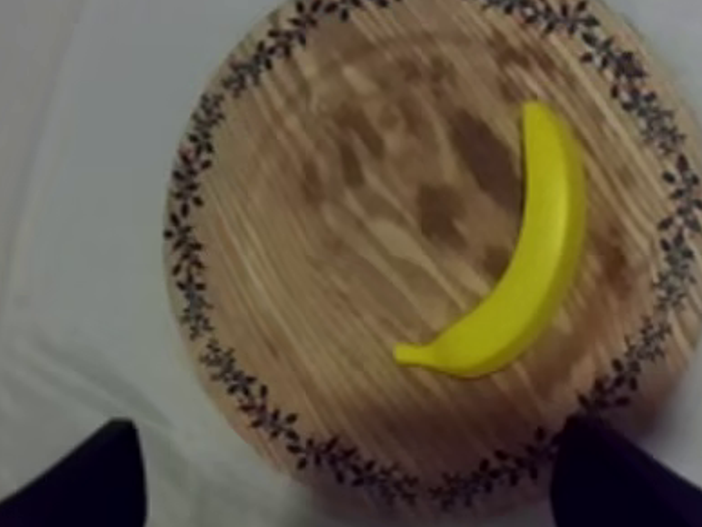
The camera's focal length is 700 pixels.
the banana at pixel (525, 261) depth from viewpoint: 36.3 centimetres
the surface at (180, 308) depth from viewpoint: 46.4 centimetres
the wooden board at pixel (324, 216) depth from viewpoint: 42.8 centimetres
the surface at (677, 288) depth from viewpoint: 33.9 centimetres
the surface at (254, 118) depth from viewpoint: 44.0 centimetres
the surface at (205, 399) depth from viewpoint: 48.3 centimetres
